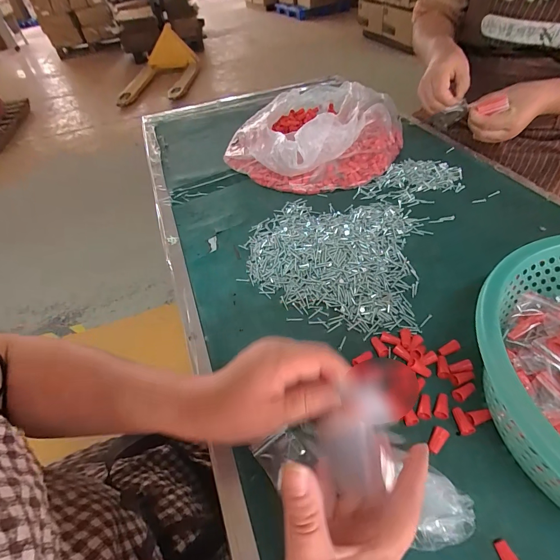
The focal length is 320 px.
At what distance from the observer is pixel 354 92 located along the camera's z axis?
0.721 m

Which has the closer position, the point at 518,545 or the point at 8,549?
the point at 8,549

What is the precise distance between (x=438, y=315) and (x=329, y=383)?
0.222 metres

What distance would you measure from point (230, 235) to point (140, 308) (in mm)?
1155

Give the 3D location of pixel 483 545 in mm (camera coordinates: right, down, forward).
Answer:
(153, 199, 243)

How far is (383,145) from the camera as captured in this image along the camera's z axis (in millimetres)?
626

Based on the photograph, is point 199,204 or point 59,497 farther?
point 199,204

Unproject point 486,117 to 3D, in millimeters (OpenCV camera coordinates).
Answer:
(352, -278, 554)

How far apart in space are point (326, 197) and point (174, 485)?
0.473 metres

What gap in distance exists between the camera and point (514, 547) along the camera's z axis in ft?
0.791

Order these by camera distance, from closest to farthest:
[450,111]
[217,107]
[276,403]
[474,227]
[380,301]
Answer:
[276,403] → [380,301] → [474,227] → [450,111] → [217,107]

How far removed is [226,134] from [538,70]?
632 mm

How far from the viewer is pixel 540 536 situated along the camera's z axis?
0.805 ft

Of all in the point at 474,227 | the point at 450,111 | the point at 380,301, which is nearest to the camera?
the point at 380,301

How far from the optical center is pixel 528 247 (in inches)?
12.10

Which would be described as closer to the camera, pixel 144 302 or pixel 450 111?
pixel 450 111

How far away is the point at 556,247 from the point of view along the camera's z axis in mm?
310

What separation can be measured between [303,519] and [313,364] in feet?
0.294

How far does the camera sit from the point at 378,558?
0.568 feet

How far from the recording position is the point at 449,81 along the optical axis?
57.1 centimetres

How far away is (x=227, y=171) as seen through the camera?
2.214ft

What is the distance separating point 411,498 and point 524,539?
130 millimetres

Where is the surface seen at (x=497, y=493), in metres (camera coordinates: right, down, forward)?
(0.179, 0.176, 0.267)
